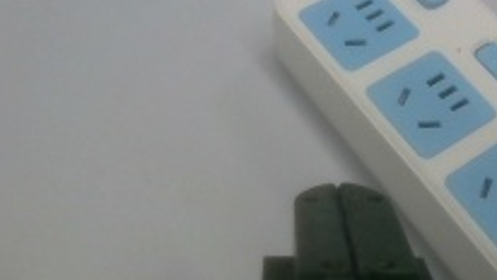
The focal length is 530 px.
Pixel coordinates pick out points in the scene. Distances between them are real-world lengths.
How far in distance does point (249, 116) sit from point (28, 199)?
0.090 metres

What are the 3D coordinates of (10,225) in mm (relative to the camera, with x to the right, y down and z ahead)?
(-87, 32, 198)

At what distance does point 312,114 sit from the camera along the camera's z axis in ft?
0.710

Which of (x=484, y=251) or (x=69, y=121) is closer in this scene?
(x=484, y=251)

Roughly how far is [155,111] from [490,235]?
136 millimetres

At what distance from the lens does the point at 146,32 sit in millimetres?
241

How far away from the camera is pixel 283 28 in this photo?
206mm

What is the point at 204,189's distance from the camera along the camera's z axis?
20.2 centimetres

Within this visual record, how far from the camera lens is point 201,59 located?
23.3 cm

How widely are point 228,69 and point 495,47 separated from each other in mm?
107

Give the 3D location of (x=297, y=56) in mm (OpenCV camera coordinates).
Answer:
(20, -32, 207)

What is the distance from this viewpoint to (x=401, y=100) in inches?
7.12

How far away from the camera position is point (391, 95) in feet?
0.596

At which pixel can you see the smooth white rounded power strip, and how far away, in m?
[490,133], 0.172 m

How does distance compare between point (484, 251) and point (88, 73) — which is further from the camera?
point (88, 73)

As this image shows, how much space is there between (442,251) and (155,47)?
0.147 meters

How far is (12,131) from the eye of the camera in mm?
218
